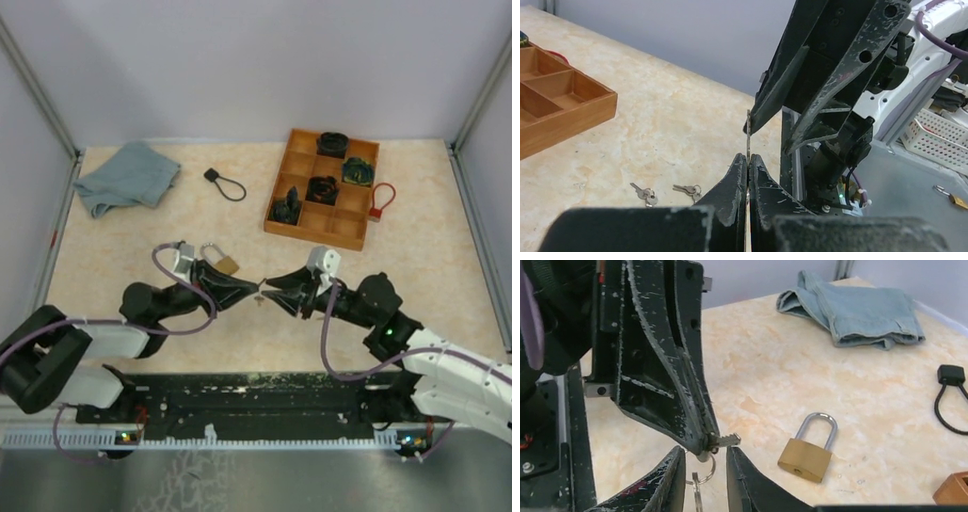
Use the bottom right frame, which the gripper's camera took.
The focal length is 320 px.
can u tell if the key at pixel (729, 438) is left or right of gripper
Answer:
right
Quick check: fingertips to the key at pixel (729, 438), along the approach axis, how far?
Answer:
roughly 11 millimetres
